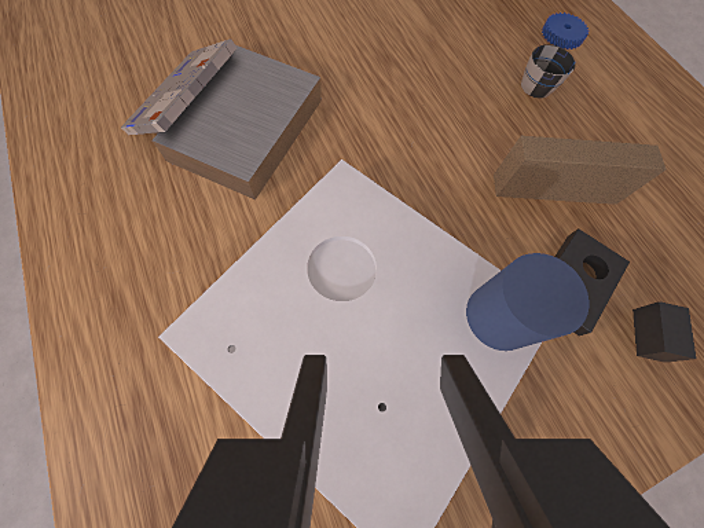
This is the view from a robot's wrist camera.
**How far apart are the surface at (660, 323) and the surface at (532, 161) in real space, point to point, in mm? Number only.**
162

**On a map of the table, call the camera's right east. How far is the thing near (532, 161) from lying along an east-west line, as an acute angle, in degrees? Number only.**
3

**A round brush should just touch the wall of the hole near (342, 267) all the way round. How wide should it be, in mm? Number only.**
54

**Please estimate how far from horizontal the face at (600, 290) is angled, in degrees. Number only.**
0

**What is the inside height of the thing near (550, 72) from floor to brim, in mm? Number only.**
31

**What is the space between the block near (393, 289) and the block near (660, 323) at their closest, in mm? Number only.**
85

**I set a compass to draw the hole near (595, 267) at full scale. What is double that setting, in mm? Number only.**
22

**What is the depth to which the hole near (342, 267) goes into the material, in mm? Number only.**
7

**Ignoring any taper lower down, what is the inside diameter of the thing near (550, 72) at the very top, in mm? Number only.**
44

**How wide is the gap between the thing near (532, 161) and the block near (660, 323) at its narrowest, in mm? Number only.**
107

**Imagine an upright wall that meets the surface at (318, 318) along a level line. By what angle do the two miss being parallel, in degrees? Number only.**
90

